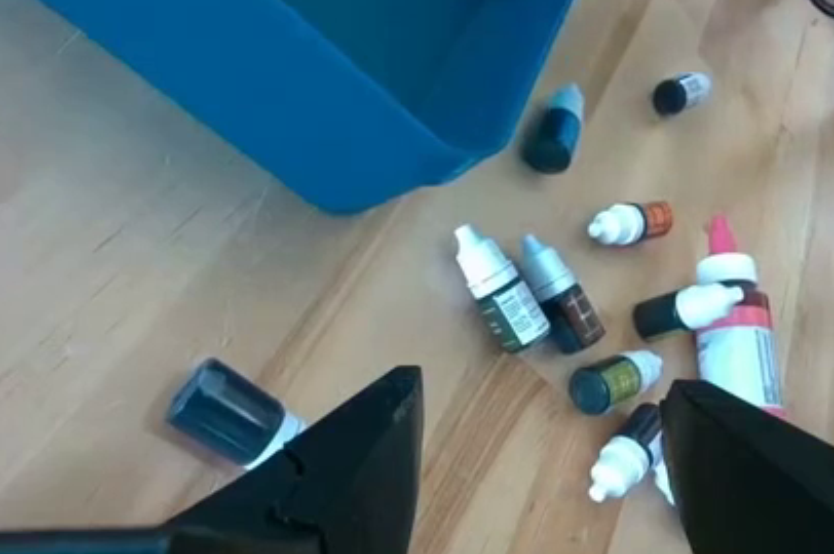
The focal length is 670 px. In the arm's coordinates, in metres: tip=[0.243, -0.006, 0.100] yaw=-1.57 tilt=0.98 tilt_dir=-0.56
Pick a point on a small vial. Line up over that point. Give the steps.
Small vial: at (231, 411)
Spot straight below the gripper: (280, 479)
Offset right in the picture ≈ -0.022 m
Offset up in the picture ≈ 0.013 m
Picture right, in the arm's axes = (cos(yaw), sin(yaw)) = (cos(-1.57), sin(-1.57)) = (0.001, -1.000)
Picture up, in the arm's axes = (-sin(yaw), cos(yaw)) = (1.000, 0.001)
Move = offset right × picture right + offset up × picture up = -0.022 × (0.001, -1.000) + 0.013 × (1.000, 0.001) = (0.013, 0.022) m
Target = tip + move = (0.243, -0.006) + (0.013, 0.022) = (0.256, 0.016) m
Length of the move = √(0.013² + 0.022²) = 0.026 m
Lined up before moving (within 0.02 m)? 0.026 ≥ 0.02, so no
